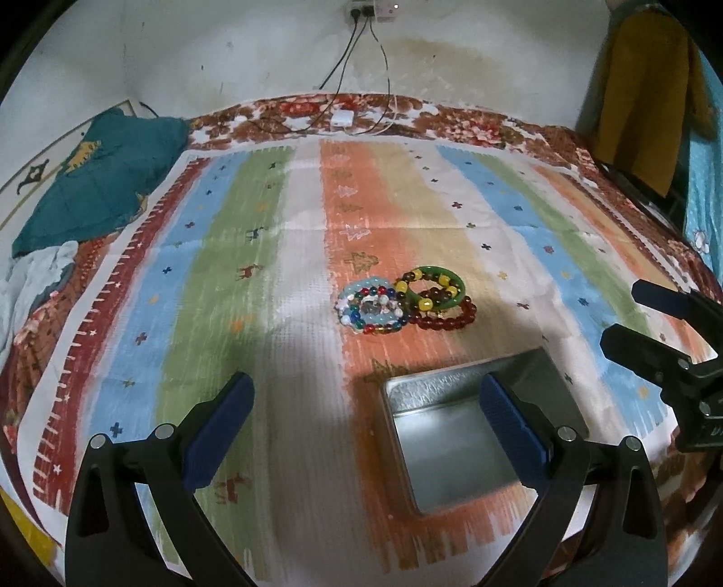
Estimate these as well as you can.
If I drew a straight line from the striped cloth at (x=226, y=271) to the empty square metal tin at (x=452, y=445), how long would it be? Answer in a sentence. The straight-line distance between the striped cloth at (x=226, y=271) and the empty square metal tin at (x=452, y=445) is 12.5 inches.
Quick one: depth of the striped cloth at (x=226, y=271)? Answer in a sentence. Looking through the camera, the striped cloth at (x=226, y=271) is about 12.6 inches away.
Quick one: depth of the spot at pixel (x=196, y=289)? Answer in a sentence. Seen from the camera, the spot at pixel (x=196, y=289) lies at a depth of 11.7 inches.
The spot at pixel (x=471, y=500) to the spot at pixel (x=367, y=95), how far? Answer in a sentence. Measured point to point, the spot at pixel (x=471, y=500) and the spot at pixel (x=367, y=95) are 44.7 inches apart.
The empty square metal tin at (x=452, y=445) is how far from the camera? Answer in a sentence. In camera coordinates, the empty square metal tin at (x=452, y=445) has a depth of 7.9 inches.
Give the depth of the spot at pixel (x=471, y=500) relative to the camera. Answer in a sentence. From where the picture was taken, the spot at pixel (x=471, y=500) is about 4.7 inches away.
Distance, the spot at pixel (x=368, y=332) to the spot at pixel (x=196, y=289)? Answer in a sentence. The actual distance between the spot at pixel (x=368, y=332) and the spot at pixel (x=196, y=289) is close to 8.6 inches.
